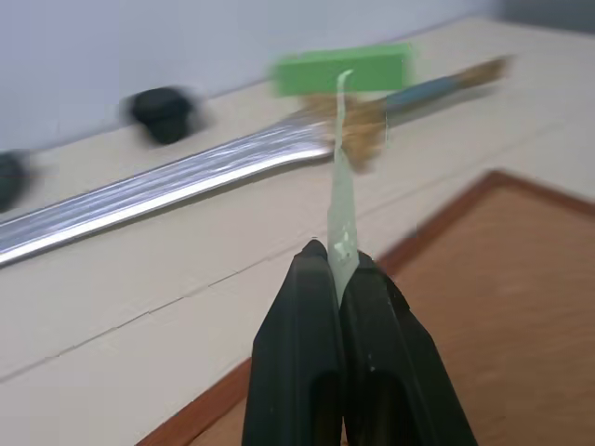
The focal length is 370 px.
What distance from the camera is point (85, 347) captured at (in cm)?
25.3

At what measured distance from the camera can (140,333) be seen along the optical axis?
0.26 m

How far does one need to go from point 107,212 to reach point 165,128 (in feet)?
0.51

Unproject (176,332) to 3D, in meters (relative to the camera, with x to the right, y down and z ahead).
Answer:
(-0.084, 0.073, 0.253)

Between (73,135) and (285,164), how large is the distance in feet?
1.11

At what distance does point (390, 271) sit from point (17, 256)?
1.075 feet

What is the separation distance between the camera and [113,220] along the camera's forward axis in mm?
343

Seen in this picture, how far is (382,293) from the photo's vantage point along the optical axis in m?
0.07

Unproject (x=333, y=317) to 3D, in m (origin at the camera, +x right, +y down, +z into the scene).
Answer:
(0.006, 0.016, 0.064)

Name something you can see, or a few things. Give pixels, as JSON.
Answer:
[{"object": "note", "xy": [342, 185]}]

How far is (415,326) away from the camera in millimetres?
67

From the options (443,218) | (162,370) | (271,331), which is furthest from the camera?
(443,218)

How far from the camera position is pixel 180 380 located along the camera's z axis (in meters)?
0.22

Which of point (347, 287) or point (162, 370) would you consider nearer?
point (347, 287)

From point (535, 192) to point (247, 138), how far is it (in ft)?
0.93

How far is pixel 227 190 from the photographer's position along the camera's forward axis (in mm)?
380

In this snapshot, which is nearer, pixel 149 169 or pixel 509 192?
pixel 509 192

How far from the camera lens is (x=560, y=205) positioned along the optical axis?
0.29 metres
